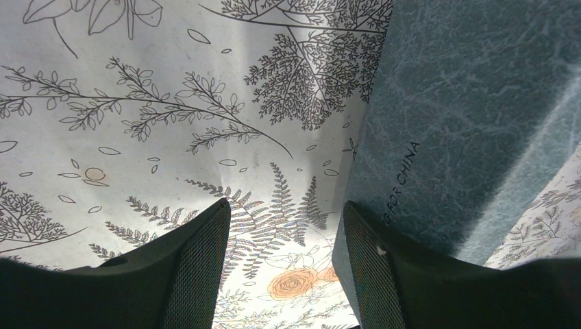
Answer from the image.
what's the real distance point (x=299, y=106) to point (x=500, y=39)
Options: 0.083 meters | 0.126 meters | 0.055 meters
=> 0.083 meters
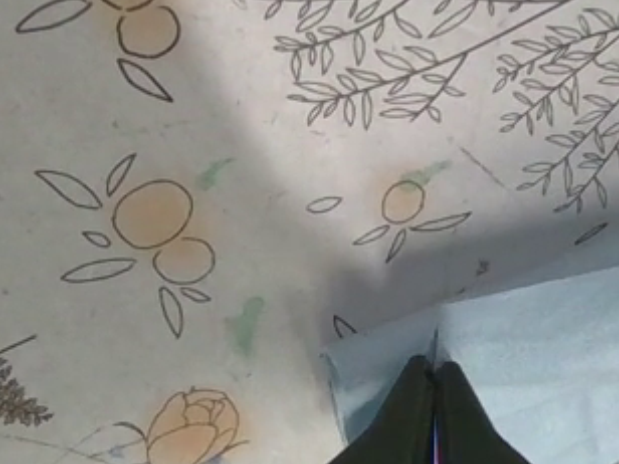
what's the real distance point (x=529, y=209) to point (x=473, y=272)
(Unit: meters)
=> 0.016 meters
